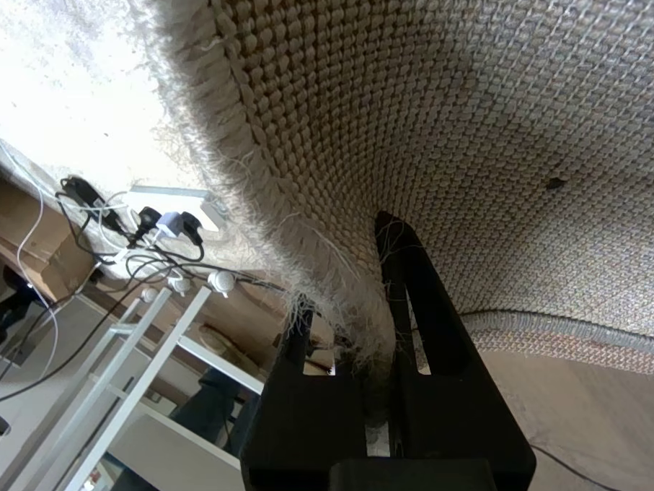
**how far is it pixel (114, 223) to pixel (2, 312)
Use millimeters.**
874 mm

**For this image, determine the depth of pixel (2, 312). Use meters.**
1.535 m

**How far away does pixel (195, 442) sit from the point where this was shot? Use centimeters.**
110.0 cm

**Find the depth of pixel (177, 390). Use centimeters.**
214.1 cm

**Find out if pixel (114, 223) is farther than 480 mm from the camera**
Yes

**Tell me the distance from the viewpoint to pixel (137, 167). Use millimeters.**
721 mm

